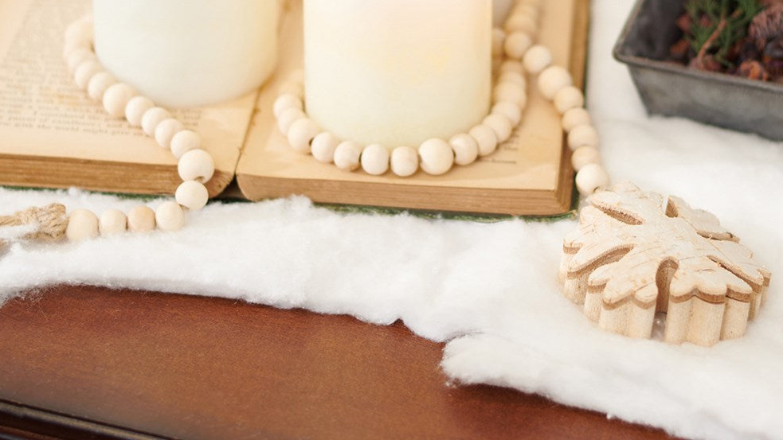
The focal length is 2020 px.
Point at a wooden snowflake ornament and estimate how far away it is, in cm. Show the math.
Position in the image: (659, 269)
Opposite edges: (566, 236), (761, 303)
Size in pixels = √((761 - 566)² + (303 - 236)²) = 206 px
True size ≈ 7.5 cm
Distance = focal length × true size / size in pixels = 2020 × 7.5 / 206 = 73.5 cm
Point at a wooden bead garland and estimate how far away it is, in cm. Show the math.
Position in the image: (327, 144)
Opposite edges: (71, 216), (579, 95)
Size in pixels = √((579 - 71)² + (216 - 95)²) = 522 px
True size ≈ 21.4 cm
Distance = focal length × true size / size in pixels = 2020 × 21.4 / 522 = 82.8 cm
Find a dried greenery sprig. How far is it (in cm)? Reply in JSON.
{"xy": [721, 14], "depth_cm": 86.7}
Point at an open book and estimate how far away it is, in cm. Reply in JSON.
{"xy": [107, 153], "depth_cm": 82.2}
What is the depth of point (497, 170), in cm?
80.7
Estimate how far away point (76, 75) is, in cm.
86.2
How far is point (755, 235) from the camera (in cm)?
78.1
